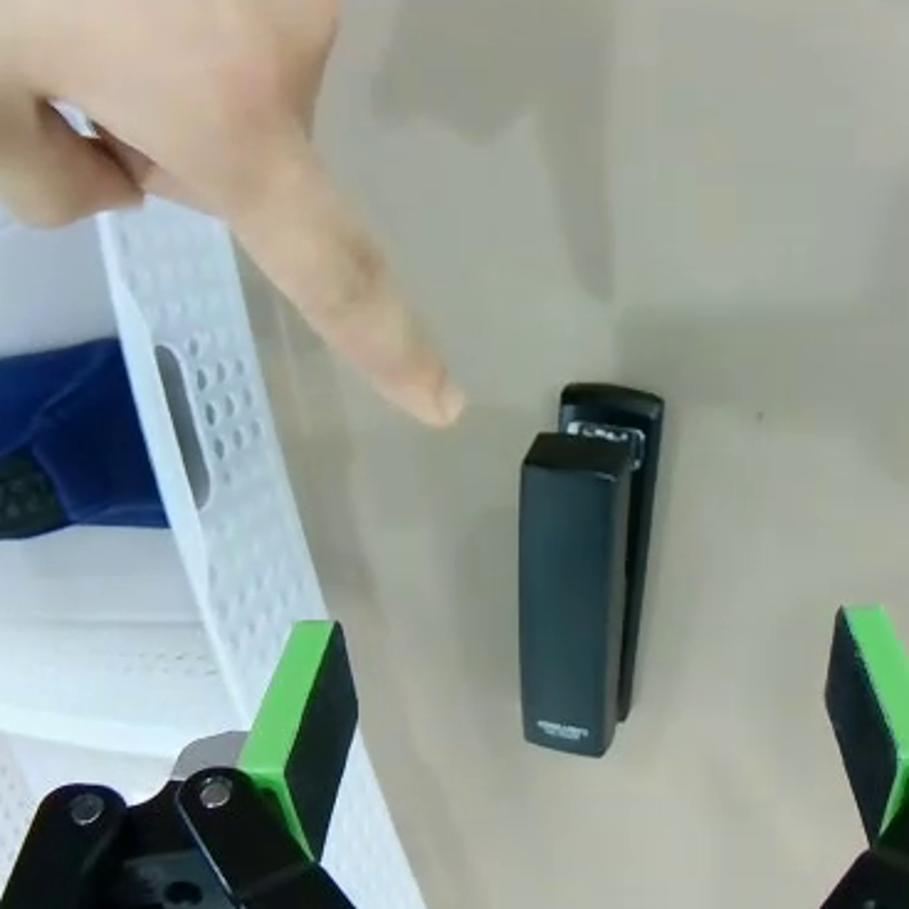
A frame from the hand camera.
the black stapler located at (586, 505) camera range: 237 mm.
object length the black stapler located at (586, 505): 120 mm.
